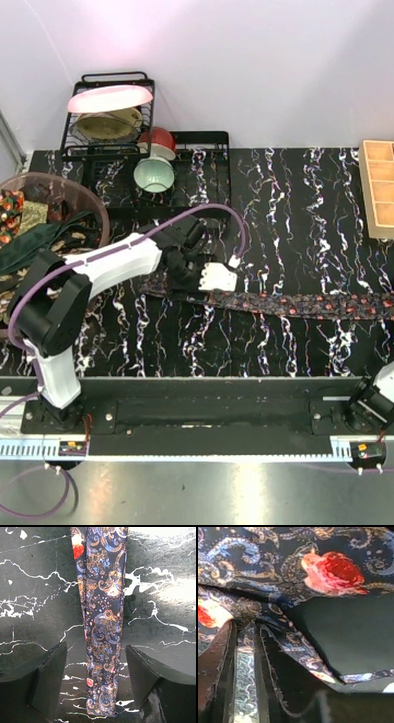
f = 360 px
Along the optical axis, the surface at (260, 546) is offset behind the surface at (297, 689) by 3 centimetres.
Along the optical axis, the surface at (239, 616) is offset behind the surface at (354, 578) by 2 centimetres.
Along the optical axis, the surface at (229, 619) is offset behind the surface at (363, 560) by 3 centimetres.
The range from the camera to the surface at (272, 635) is 13 centimetres.
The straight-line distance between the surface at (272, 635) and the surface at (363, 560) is 4 centimetres.
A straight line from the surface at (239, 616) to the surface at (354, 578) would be 5 centimetres long.
